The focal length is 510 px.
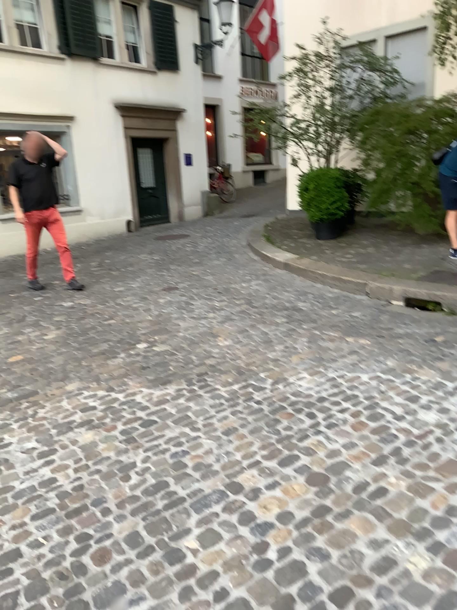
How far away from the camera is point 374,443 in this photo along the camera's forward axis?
2.56 metres

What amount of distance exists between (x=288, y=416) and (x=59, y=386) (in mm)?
1629

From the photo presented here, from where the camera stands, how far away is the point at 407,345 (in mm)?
3771

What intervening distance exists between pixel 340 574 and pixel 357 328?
8.56 ft

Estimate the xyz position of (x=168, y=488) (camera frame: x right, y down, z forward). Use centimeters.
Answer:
(-28, 86, 235)

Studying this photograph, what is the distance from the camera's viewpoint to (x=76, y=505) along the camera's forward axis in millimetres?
2281

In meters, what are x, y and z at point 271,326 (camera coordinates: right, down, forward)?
(0.36, 0.20, 4.41)

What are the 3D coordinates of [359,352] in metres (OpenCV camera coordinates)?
(0.95, 0.36, 3.70)

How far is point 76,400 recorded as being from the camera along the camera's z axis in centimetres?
328

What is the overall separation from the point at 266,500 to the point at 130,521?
59 cm

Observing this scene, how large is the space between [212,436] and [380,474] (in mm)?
903

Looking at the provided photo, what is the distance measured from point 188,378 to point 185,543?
1.54 metres

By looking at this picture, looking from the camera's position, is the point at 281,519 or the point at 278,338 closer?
the point at 281,519

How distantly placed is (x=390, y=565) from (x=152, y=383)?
200 centimetres

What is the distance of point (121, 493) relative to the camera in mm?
2340

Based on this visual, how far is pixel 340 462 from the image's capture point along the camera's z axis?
7.98 ft

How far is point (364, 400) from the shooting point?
9.82ft

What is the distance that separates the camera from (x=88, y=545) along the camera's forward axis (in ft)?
6.69

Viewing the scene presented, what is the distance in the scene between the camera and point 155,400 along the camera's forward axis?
10.5ft
